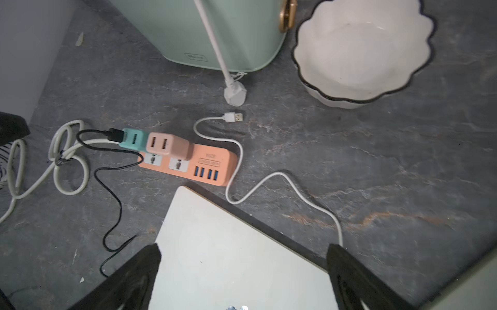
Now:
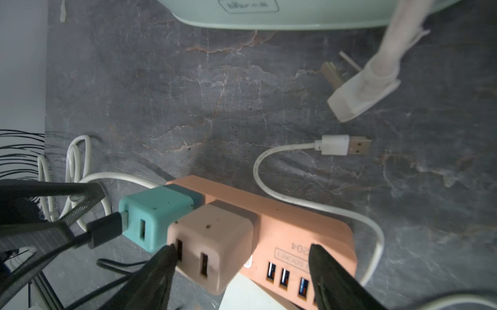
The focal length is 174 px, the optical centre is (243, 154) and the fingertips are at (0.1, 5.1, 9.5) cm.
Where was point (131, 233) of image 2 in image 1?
[126, 143]
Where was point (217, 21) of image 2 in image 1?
[184, 61]
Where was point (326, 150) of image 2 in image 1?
[226, 119]
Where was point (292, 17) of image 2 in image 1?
[213, 64]
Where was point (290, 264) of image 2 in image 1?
[205, 164]
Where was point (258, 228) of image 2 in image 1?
[192, 149]
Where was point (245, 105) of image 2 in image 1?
[195, 102]
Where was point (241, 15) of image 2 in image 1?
[194, 60]
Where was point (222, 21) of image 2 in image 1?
[186, 62]
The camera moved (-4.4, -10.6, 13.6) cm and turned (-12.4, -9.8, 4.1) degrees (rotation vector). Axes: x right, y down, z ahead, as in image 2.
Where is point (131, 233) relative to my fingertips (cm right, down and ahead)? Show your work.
Same point in image 1: (126, 143)
Lens distortion: small
Without the rotation = (126, 143) rotated by (12.4, 9.8, -4.1) degrees = (161, 114)
Shift in y = 114 - 233 = -119 px
Pixels from centre = 114 - 154 = -40 px
Depth = (focal length * move down - pixels from centre * move ahead) / shift = (174 * (-10.6) - (-40) * 13.6) / (-119) = (-1844.4 - (-544)) / (-119) = -1300.4 / (-119) = 10.9 cm
Right of the camera ~ -7.1 cm
Down from the camera ~ 4.6 cm
From the fingertips = (right, down, depth) - fingertips = (-7.1, 4.6, 10.9) - (0.1, 5.1, 9.5) = (-7.2, -0.5, 1.4) cm
Between the fingers? no
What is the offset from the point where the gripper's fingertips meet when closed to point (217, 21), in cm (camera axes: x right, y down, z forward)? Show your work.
Same point in image 1: (184, 61)
Lens distortion: small, but non-square pixels can throw off triangulation
Depth ~ 13.5 cm
Right of the camera ~ -2.0 cm
Down from the camera ~ -9.7 cm
From the fingertips = (right, down, depth) - fingertips = (-2.0, -9.7, 13.5) - (0.1, 5.1, 9.5) = (-2.1, -14.8, 4.0) cm
Between the fingers? no
